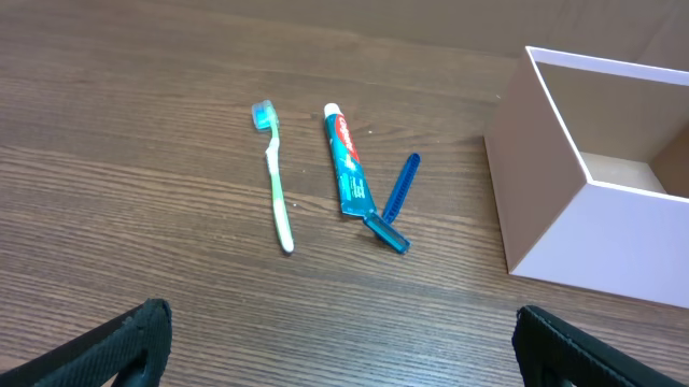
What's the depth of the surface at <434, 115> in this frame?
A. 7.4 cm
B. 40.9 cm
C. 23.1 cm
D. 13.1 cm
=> B. 40.9 cm
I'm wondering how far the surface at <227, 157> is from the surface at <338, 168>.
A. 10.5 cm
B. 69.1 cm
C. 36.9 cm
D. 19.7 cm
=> A. 10.5 cm
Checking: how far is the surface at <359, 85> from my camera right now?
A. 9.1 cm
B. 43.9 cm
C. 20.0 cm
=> B. 43.9 cm
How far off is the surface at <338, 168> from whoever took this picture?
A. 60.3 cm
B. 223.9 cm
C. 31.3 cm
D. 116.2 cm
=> C. 31.3 cm
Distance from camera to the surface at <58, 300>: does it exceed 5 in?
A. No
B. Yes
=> B. Yes
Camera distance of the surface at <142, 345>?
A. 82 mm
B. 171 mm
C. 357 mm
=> A. 82 mm
